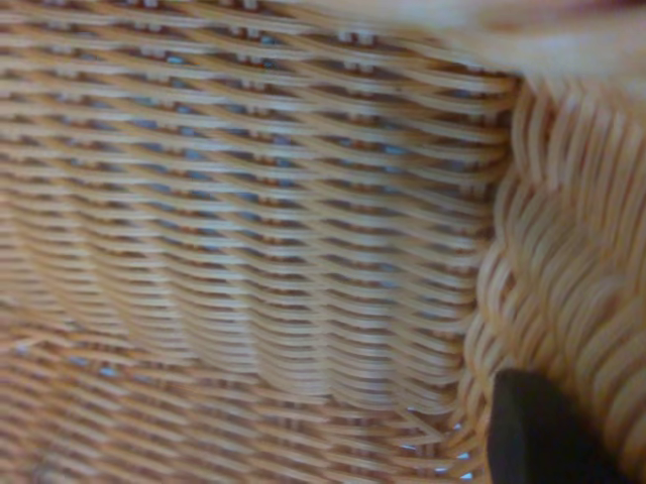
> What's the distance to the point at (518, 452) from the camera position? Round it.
10 centimetres
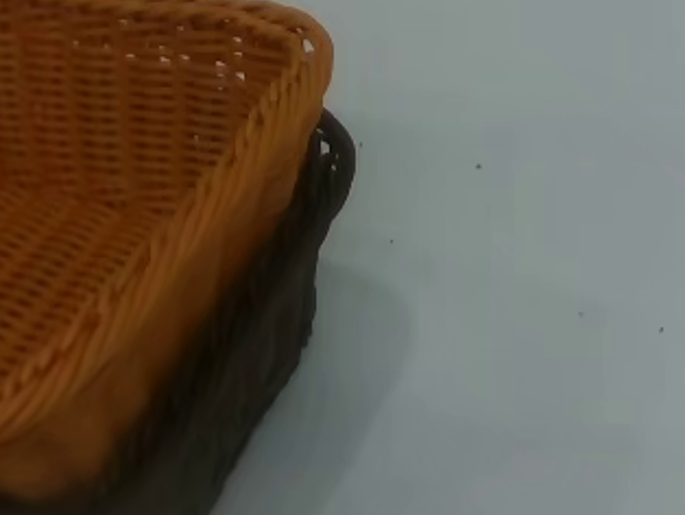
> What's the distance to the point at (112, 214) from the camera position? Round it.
53 centimetres
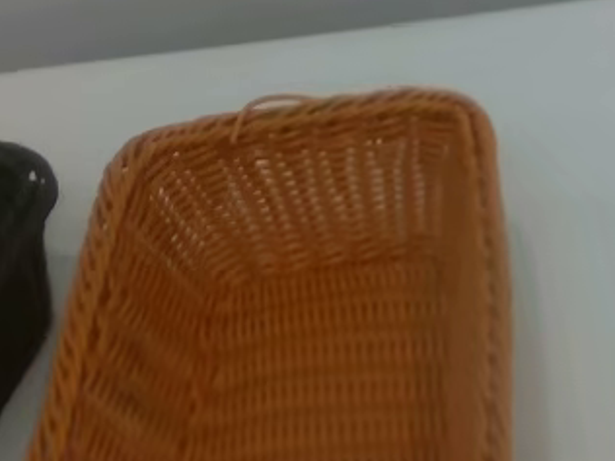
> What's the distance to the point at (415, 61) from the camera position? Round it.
70 centimetres
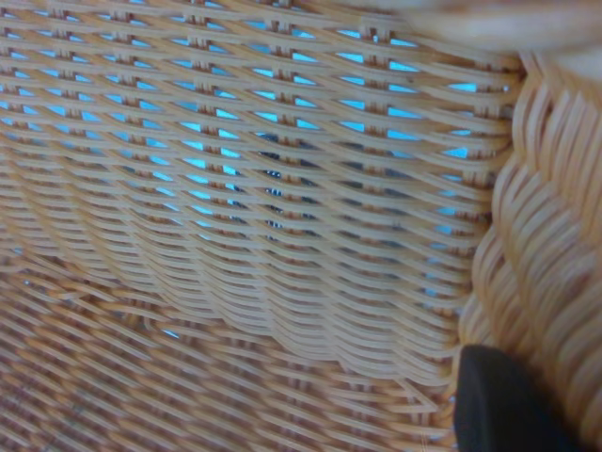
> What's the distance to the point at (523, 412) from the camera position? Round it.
9 centimetres
